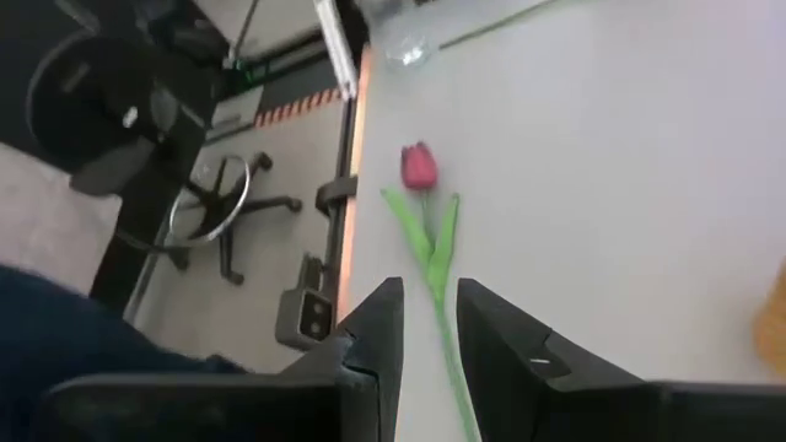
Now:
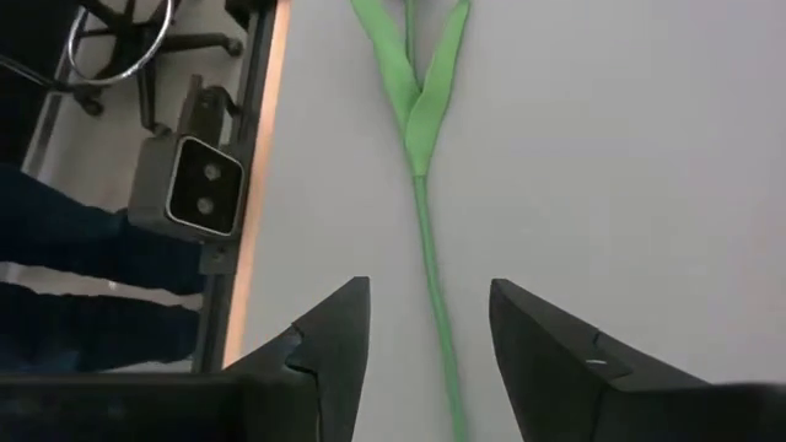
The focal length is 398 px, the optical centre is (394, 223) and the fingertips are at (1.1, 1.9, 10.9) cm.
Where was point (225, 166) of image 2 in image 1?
[324, 304]
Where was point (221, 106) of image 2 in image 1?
[319, 269]
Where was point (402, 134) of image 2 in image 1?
[425, 276]
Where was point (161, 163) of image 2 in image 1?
[294, 305]
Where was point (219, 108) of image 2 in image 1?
[319, 270]
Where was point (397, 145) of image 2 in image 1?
[423, 283]
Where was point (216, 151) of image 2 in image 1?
[320, 296]
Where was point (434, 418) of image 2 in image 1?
out of view
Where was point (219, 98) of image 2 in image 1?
[317, 265]
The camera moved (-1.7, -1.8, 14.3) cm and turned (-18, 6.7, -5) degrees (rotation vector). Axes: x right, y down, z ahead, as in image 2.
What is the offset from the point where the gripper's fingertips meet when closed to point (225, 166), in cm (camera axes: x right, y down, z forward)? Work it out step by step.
Match in image 1: (324, 304)
Lens distortion: small
Without the rotation = (324, 304) rotated by (18, -6.7, 5) degrees = (274, 170)
Disparity in x = 274 - 225 = 49 px
Pixels from centre = 274 - 394 = -120 px
Depth = (focal length * move right - pixels from centre * move ahead) / disparity = (398 * (-1.7) - (-120) * 14.3) / 49 = (-676.6 - (-1716)) / 49 = 1039.4 / 49 = 21.2 cm
Right of the camera = (x - centre x) * depth / focal length = (225 - 394) * 21.2 / 398 = -9.0 cm
Down from the camera = (y - centre y) * depth / focal length = (166 - 223) * 21.2 / 398 = -3.0 cm
Offset = (right, down, depth) - fingertips = (-9.0, -3.0, 21.2) - (1.1, 1.9, 10.9) = (-10.1, -4.9, 10.3) cm
Between the fingers? no
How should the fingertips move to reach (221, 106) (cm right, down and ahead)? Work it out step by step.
Match in image 1: (319, 269)
Lens distortion: small
Without the rotation = (319, 269) rotated by (18, -6.7, 5) degrees = (269, 133)
Disparity in x = 269 - 221 = 48 px
Pixels from centre = 269 - 394 = -125 px
Depth = (focal length * move right - pixels from centre * move ahead) / disparity = (398 * (-1.7) - (-125) * 14.3) / 48 = (-676.6 - (-1787.5)) / 48 = 1110.9 / 48 = 23.1 cm
Right of the camera = (x - centre x) * depth / focal length = (221 - 394) * 23.1 / 398 = -10.0 cm
Down from the camera = (y - centre y) * depth / focal length = (106 - 223) * 23.1 / 398 = -6.8 cm
Offset = (right, down, depth) - fingertips = (-10.0, -6.8, 23.1) - (1.1, 1.9, 10.9) = (-11.1, -8.7, 12.2) cm
Between the fingers? no
